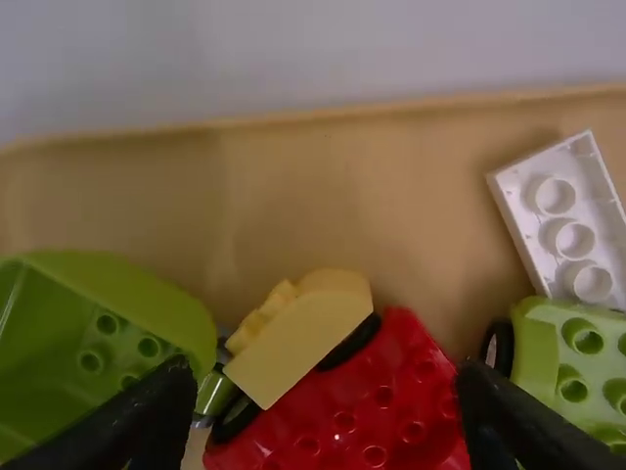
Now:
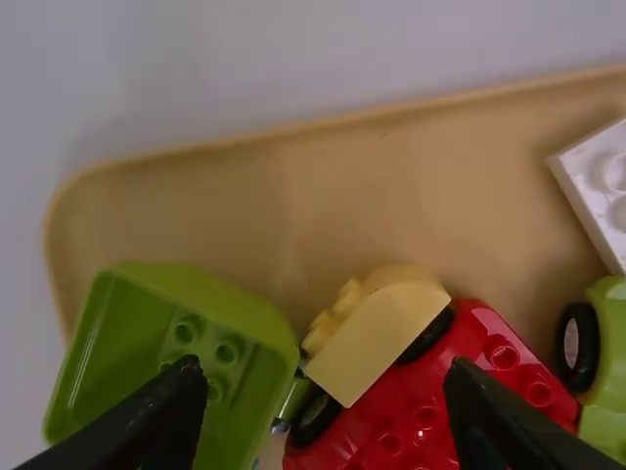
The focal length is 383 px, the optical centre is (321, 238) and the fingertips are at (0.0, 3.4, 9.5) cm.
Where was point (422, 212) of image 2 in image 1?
[360, 217]
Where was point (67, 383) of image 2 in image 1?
out of view
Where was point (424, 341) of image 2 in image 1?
[347, 348]
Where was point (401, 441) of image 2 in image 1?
[319, 443]
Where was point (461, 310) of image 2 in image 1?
[388, 319]
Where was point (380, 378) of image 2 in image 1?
[300, 382]
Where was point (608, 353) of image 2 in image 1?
[518, 373]
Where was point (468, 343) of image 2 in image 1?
[391, 352]
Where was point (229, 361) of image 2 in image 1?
[153, 354]
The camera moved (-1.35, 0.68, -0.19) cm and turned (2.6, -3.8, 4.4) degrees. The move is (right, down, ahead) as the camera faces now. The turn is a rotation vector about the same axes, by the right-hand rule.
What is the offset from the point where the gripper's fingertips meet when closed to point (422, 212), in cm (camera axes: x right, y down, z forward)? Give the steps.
In image 1: (360, 217)
Lens distortion: small
Without the rotation = (360, 217) rotated by (-2.6, 3.8, -4.4) degrees = (385, 230)
Parallax in x = 385 - 422 = -37 px
Pixels from centre = 385 - 321 = 64 px
Depth = (focal length * move right - pixels from centre * move ahead) / parallax = (383 * (-1.35) - 64 * (-0.19)) / (-37) = (-517.05 - (-12.16)) / (-37) = -504.89 / (-37) = 13.6 cm
Right of the camera = (x - centre x) * depth / focal length = (422 - 321) * 13.6 / 383 = 3.6 cm
Down from the camera = (y - centre y) * depth / focal length = (212 - 238) * 13.6 / 383 = -0.9 cm
Offset = (right, down, depth) - fingertips = (3.6, -0.9, 13.6) - (0.0, 3.4, 9.5) = (3.6, -4.3, 4.1) cm
Would the fingertips close on that exact spot? no
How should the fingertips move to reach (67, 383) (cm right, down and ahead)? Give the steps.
In image 1: out of view, so can't triangulate
Estimated depth: about 11.7 cm
Right of the camera: about -7.9 cm
Down from the camera: about 4.5 cm
Offset = (right, down, depth) - fingertips = (-7.9, 4.5, 11.7) - (0.0, 3.4, 9.5) = (-7.9, 1.1, 2.2) cm
Would the fingertips close on that exact spot? no
